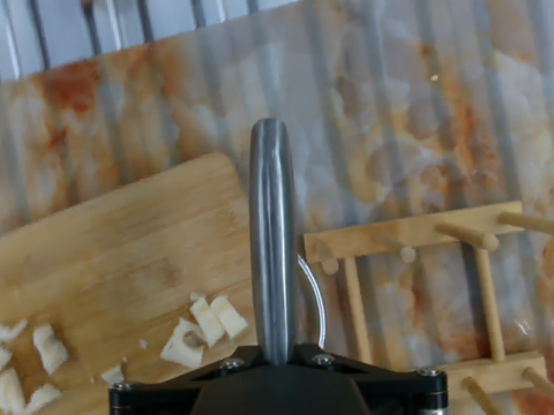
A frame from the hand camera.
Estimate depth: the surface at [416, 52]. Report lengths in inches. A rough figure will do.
15
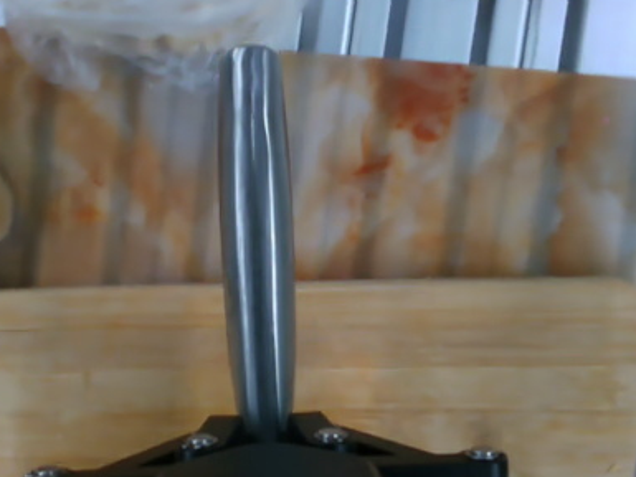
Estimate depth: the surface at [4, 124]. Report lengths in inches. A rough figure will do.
14
